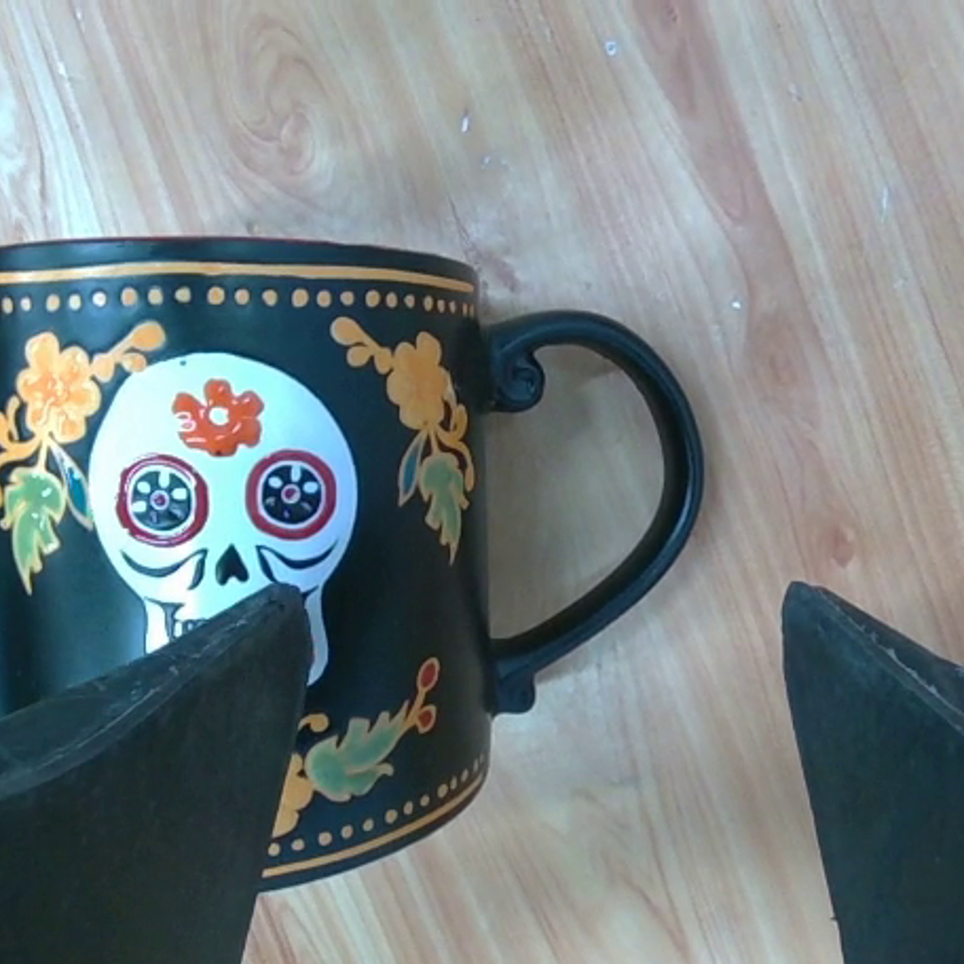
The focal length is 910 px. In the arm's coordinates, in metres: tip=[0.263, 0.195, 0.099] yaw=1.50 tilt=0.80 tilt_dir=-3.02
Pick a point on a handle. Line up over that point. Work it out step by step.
Handle: at (578, 328)
Going straight down, the gripper lands at: (591, 541)
Offset right in the image ~ -0.001 m
Offset up in the image ~ 0.052 m
Image right, in the arm's axes = (cos(yaw), sin(yaw)) = (cos(1.50), sin(1.50)) = (0.071, 0.997)
Image up, in the arm's axes = (-sin(yaw), cos(yaw)) = (-0.997, 0.071)
Move = offset right * image right + offset up * image up = -0.001 * (0.071, 0.997) + 0.052 * (-0.997, 0.071) = (-0.052, 0.003) m
New position = tip + move = (0.263, 0.195) + (-0.052, 0.003) = (0.211, 0.198) m
Distance to move = sqrt((-0.052)**2 + 0.003**2) = 0.052 m
Lined up to begin with (within 0.02 m)? 0.052 >= 0.02, so no
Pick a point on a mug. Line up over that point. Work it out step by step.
Mug: at (229, 392)
Going straight down, the gripper lands at: (591, 541)
Offset right in the image ~ -0.045 m
Offset up in the image ~ 0.036 m
Image right, in the arm's axes = (cos(yaw), sin(yaw)) = (cos(1.50), sin(1.50)) = (0.071, 0.997)
Image up, in the arm's axes = (-sin(yaw), cos(yaw)) = (-0.997, 0.071)
Move = offset right * image right + offset up * image up = -0.045 * (0.071, 0.997) + 0.036 * (-0.997, 0.071) = (-0.039, -0.042) m
New position = tip + move = (0.263, 0.195) + (-0.039, -0.042) = (0.224, 0.153) m
Distance to move = sqrt((-0.039)**2 + (-0.042)**2) = 0.057 m
Lined up to begin with (within 0.02 m)? 0.057 >= 0.02, so no
